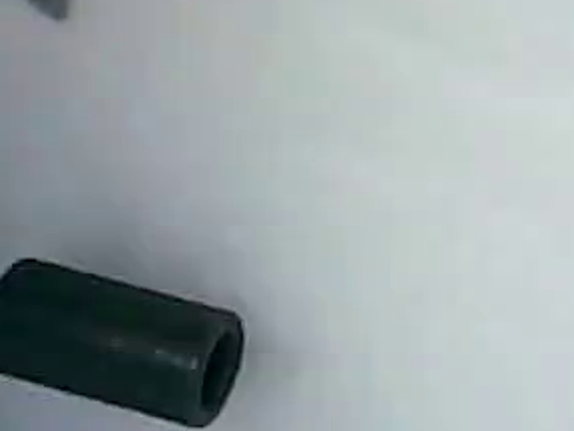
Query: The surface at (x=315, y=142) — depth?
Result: 8.5 inches
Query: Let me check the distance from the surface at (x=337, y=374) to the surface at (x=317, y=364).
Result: 0.2 inches
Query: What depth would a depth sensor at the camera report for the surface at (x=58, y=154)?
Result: 8.6 inches
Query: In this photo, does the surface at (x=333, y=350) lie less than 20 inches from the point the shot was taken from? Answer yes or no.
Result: yes
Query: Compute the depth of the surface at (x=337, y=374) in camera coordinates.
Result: 8.7 inches
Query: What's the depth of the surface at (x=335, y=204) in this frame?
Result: 8.6 inches
